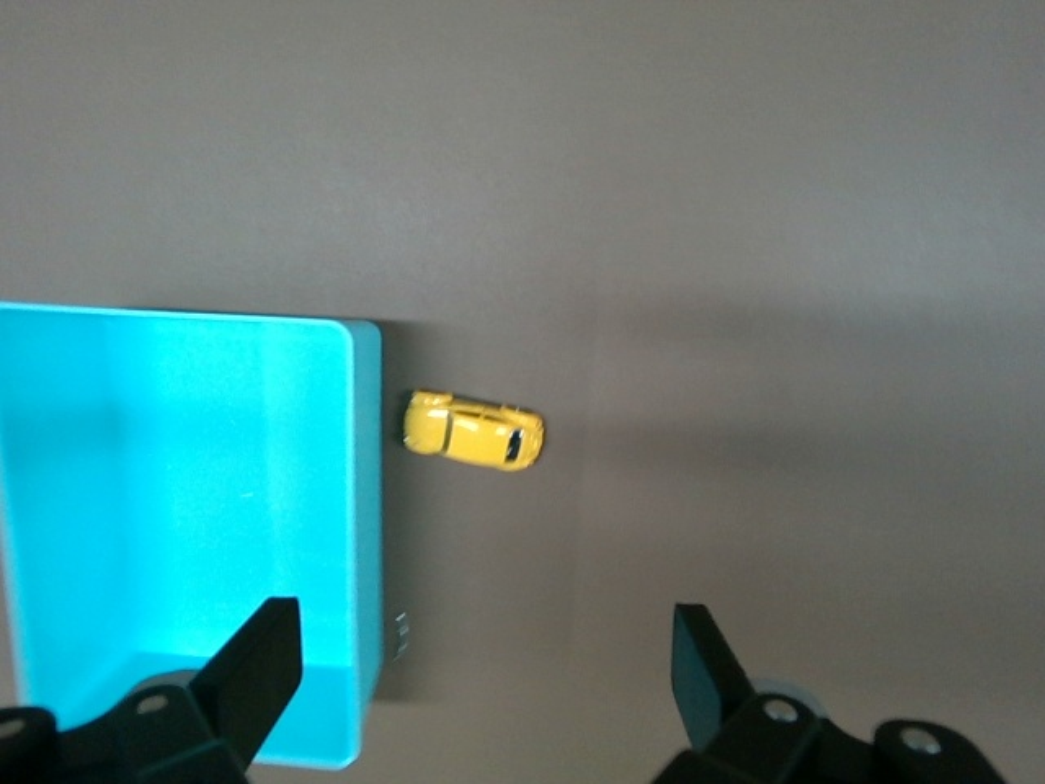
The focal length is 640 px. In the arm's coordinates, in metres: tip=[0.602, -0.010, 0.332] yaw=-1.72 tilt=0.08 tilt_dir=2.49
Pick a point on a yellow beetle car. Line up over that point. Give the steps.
Yellow beetle car: pixel (459, 428)
Where the gripper would land: (530, 413)
Offset right in the picture ~ -0.052 m
Offset up in the picture ~ -0.007 m
Picture right, in the arm's axes = (cos(yaw), sin(yaw)) = (cos(-1.72), sin(-1.72)) = (-0.149, -0.989)
Picture up, in the arm's axes = (-sin(yaw), cos(yaw)) = (0.989, -0.149)
Move = offset right * picture right + offset up * picture up = -0.052 * (-0.149, -0.989) + (-0.007) * (0.989, -0.149) = (0.001, 0.052) m
New position = tip + move = (0.602, -0.010) + (0.001, 0.052) = (0.603, 0.042) m
Length of the move = sqrt(0.001**2 + 0.052**2) = 0.052 m
Lined up already (within 0.02 m)? 0.052 >= 0.02, so no
